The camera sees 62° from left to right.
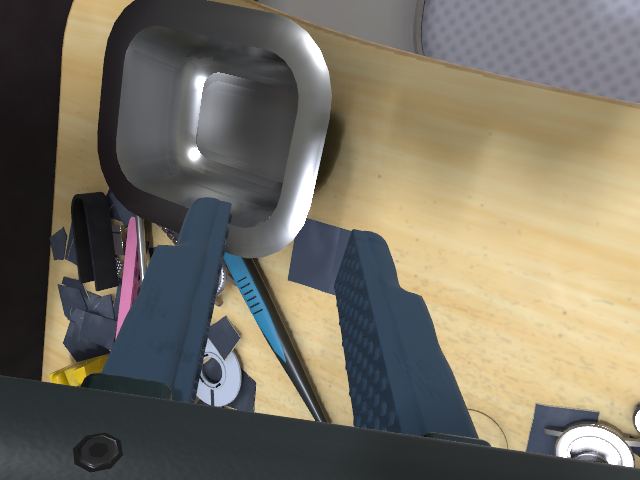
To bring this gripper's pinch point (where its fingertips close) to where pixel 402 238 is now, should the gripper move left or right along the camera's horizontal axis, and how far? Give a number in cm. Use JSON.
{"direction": "right", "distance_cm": 5.1}

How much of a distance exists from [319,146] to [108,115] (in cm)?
12.2

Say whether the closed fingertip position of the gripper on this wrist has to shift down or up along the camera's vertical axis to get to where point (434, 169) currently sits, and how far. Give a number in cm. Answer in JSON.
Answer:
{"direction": "up", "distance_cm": 3.5}

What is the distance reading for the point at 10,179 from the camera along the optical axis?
1.254ft

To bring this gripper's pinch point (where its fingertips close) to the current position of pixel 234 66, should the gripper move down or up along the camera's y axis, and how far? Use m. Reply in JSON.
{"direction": "up", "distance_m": 0.094}

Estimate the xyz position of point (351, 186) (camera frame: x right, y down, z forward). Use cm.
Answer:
(1.6, -2.7, 27.0)

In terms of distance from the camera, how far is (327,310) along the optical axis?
0.948 ft

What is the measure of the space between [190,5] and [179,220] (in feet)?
0.328

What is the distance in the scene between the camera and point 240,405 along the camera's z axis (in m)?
0.328

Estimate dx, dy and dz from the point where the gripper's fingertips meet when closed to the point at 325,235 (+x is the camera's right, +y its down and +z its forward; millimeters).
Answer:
(13, -4, 128)

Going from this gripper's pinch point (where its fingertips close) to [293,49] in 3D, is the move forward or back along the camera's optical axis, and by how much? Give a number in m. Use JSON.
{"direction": "forward", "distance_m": 0.069}

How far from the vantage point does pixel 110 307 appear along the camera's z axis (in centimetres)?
36.1

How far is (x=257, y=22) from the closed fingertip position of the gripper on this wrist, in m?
0.121

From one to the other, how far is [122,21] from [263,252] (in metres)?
0.132

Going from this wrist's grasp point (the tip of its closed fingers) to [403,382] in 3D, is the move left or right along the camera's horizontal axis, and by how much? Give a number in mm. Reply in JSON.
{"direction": "right", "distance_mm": 25}

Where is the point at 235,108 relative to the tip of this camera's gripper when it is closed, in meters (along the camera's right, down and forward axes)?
(-0.036, -0.073, 0.137)

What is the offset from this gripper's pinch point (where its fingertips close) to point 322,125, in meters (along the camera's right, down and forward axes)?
(0.011, -0.049, 0.069)

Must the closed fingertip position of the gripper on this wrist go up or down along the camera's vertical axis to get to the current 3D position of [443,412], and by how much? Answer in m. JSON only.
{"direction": "down", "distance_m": 0.028}

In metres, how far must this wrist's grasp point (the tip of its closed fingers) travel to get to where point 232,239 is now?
0.105

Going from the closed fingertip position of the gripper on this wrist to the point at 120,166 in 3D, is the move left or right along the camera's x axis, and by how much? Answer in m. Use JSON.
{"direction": "left", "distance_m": 0.094}
